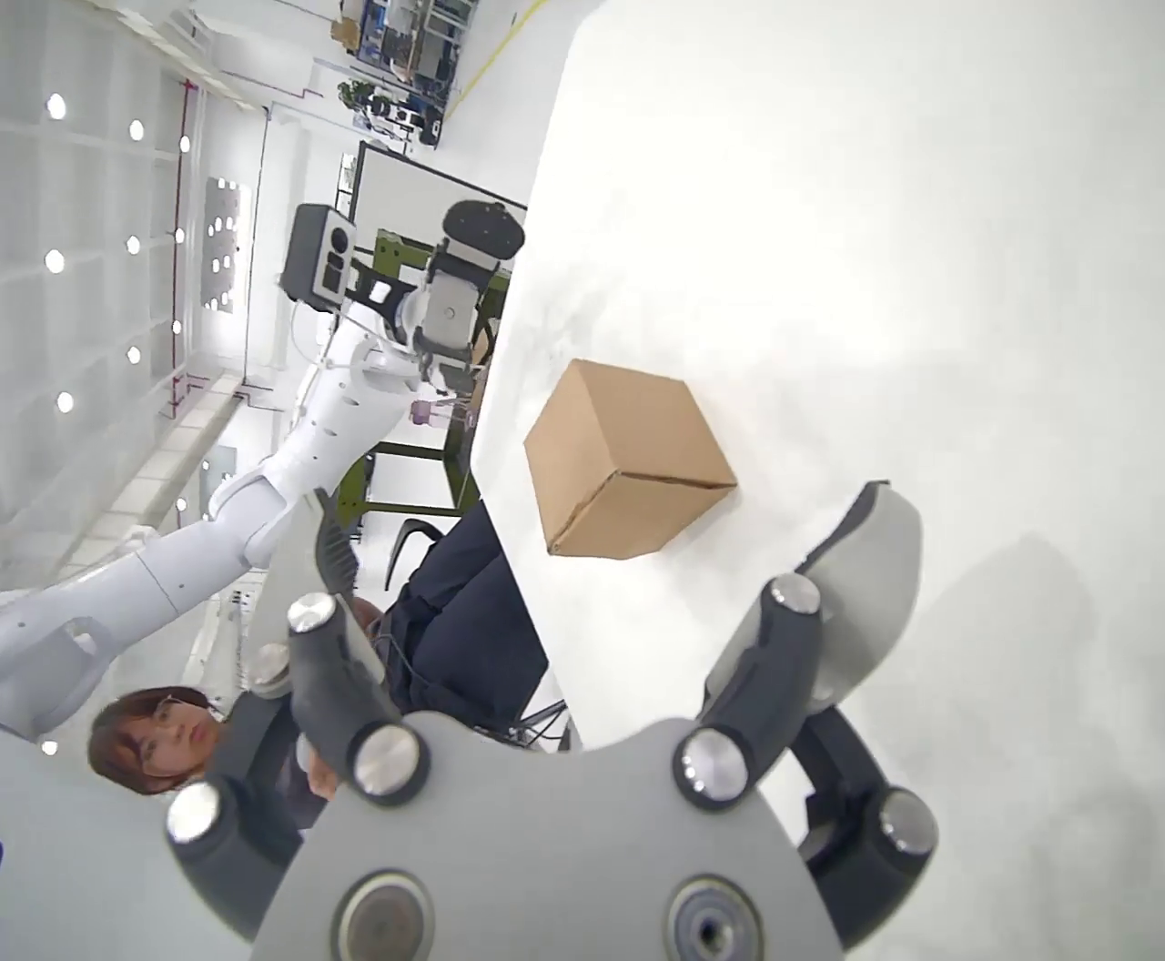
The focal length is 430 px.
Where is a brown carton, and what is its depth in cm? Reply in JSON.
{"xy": [624, 459], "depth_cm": 20.8}
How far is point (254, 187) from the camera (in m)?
5.245
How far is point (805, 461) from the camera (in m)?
0.199
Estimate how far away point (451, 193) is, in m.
1.437
